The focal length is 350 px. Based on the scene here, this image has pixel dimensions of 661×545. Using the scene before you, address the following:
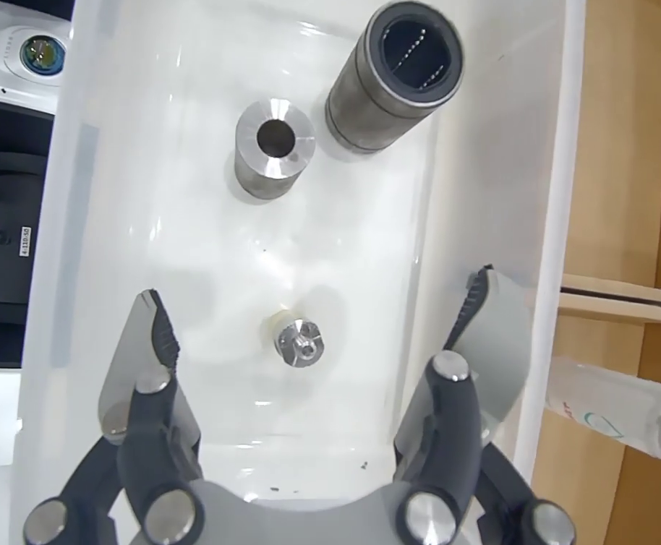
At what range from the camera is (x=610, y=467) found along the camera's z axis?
287mm

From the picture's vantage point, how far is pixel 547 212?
0.489 feet

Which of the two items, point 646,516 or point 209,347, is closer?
point 209,347

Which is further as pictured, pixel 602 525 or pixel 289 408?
pixel 602 525

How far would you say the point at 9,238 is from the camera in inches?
16.92

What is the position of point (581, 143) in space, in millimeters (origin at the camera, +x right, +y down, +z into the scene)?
(196, -101, 269)

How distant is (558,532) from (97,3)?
193 millimetres

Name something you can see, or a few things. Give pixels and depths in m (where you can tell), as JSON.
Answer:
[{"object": "clear tray", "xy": [559, 58]}, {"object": "small metal fitting", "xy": [296, 345], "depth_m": 0.175}]

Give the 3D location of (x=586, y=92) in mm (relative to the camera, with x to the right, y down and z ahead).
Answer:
(202, -143, 269)

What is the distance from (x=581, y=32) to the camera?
150 millimetres

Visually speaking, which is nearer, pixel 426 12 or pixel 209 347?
pixel 426 12

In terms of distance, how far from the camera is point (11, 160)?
1.442 feet

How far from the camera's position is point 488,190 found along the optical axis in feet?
0.611

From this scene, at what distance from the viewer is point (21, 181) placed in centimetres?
44.1

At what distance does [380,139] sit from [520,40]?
0.278 ft

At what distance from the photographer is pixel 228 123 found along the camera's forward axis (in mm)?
205

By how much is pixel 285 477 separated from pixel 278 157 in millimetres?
196

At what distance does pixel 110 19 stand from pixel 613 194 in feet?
1.146
